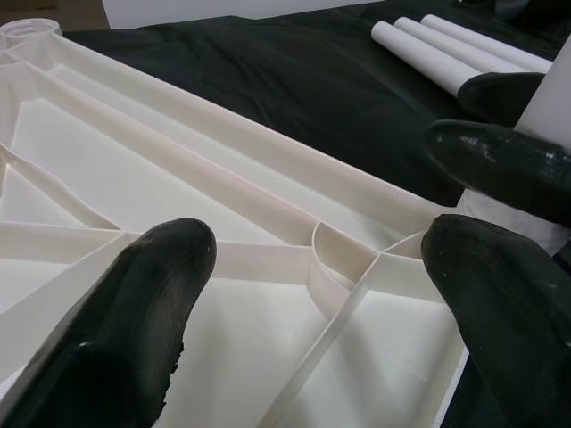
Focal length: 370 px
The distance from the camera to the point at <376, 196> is 215 mm.
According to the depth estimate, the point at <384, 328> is 178 mm from the camera.
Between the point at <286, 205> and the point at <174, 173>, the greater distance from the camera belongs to the point at <174, 173>.
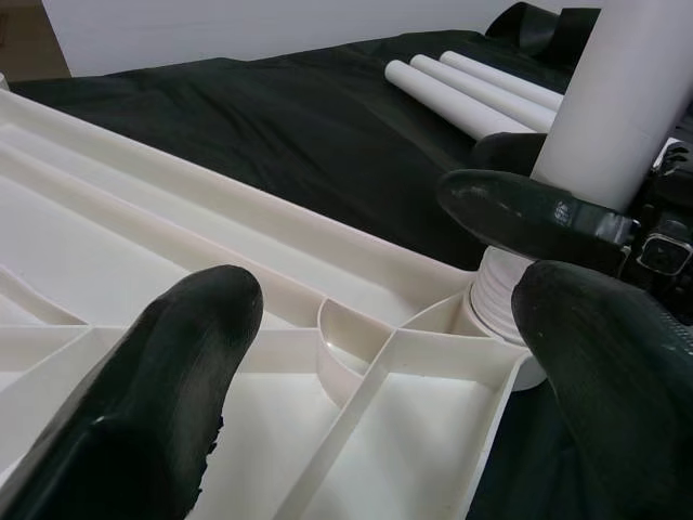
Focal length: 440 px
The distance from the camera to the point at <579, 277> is 83 mm.
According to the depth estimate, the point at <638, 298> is 71 mm from the camera.
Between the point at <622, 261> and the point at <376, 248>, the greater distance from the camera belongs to the point at <376, 248>.
